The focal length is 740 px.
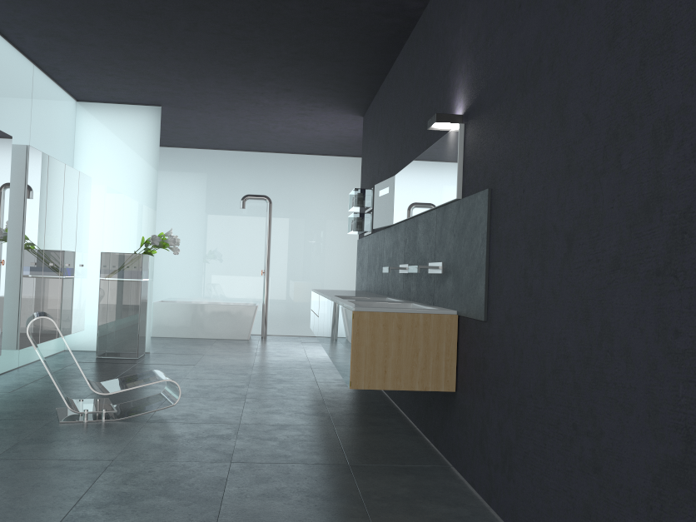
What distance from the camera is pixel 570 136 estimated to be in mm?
3283

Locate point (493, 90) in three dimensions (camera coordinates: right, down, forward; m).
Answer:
(0.89, -1.04, 4.51)

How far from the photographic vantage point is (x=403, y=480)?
4748 mm

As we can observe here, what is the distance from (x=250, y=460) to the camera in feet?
16.7

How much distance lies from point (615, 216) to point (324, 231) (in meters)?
12.6

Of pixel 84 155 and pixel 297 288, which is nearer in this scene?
pixel 84 155

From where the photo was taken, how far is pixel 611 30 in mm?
2916

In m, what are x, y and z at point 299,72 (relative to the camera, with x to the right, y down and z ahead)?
(-0.60, -2.34, 9.10)

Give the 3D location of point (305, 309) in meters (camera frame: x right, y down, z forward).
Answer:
(-0.87, 1.00, 15.26)

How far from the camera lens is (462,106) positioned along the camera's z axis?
17.3 feet

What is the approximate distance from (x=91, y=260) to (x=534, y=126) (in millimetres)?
8830

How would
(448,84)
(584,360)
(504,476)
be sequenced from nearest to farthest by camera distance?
1. (584,360)
2. (504,476)
3. (448,84)

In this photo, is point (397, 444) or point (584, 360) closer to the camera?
point (584, 360)

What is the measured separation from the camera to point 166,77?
9619 mm

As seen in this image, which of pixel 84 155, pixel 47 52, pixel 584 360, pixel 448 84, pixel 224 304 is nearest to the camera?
pixel 584 360

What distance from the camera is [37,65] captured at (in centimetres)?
924

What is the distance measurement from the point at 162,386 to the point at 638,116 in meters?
6.53

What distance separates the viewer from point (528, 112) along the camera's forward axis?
12.7 feet

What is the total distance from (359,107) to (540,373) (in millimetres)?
7944

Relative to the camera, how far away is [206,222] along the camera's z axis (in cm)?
1509

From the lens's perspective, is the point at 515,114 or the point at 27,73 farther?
the point at 27,73

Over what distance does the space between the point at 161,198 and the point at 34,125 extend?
574 centimetres

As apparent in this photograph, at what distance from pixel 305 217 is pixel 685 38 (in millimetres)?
13065
